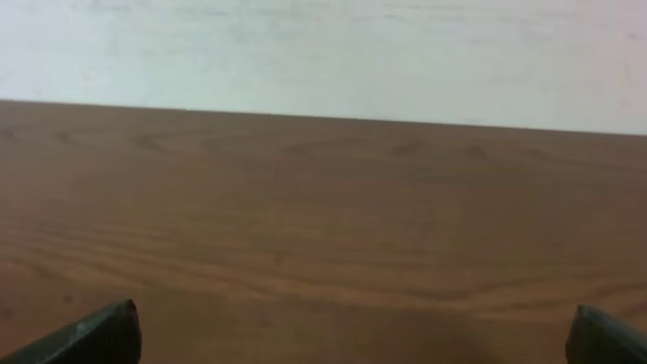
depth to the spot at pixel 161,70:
0.621 metres
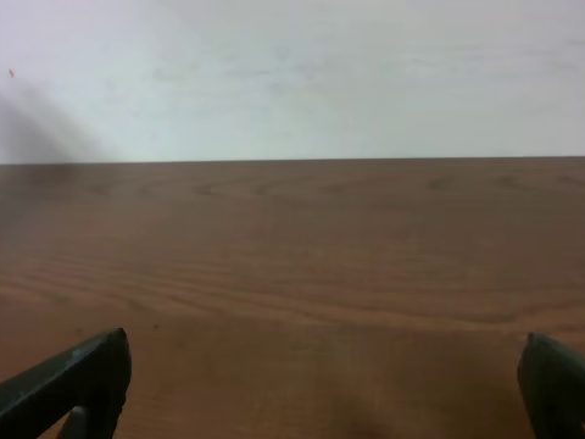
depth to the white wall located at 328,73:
0.559 metres
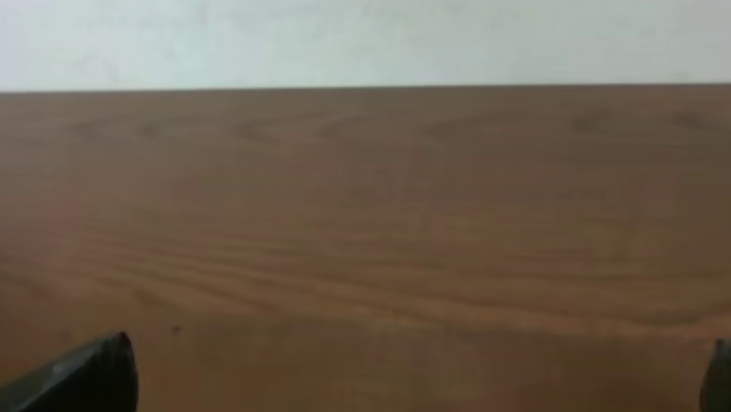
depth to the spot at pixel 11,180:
0.564 metres
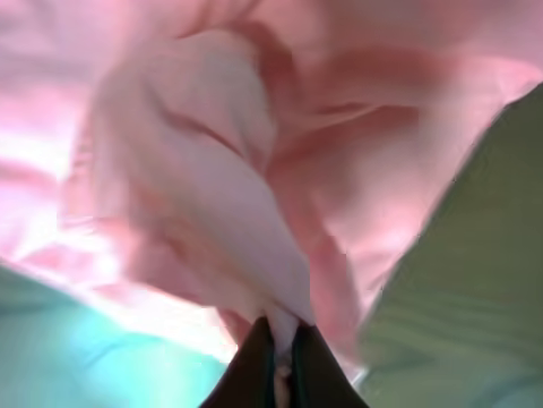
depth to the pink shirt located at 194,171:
0.154 metres
